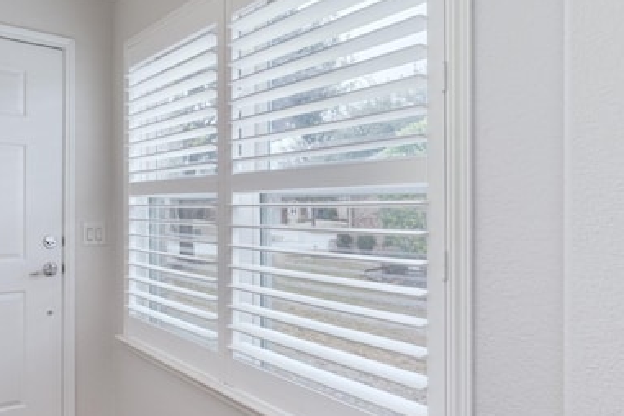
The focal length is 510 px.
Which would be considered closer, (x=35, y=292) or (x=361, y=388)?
(x=361, y=388)

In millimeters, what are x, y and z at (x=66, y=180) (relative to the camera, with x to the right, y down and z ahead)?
(-1276, -140, 2482)

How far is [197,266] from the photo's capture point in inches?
81.0

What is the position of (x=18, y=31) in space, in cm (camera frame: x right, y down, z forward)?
(-144, -87, 232)

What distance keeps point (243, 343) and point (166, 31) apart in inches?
55.1

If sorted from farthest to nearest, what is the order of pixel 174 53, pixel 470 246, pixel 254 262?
1. pixel 174 53
2. pixel 254 262
3. pixel 470 246

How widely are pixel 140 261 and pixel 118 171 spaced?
20.7 inches

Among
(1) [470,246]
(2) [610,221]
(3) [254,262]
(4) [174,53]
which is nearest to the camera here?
(2) [610,221]

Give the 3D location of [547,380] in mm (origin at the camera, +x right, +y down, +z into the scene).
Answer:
(449, 338, 1079)

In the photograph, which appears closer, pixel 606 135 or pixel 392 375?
pixel 606 135

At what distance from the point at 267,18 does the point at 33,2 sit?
1.47 meters

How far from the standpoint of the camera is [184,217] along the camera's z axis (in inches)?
85.2

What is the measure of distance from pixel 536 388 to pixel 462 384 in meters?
0.15

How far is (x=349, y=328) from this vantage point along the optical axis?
1460 mm

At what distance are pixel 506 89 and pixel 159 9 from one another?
1726 mm

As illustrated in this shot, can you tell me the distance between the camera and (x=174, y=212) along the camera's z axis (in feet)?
7.25

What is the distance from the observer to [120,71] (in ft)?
8.46

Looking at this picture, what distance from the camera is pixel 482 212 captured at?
1.18 metres

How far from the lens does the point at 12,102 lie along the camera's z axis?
2.30 meters

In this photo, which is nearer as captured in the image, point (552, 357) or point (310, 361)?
point (552, 357)

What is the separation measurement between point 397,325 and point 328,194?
1.42ft

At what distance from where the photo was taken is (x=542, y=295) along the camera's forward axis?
3.58ft

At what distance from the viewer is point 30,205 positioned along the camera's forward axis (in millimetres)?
2352
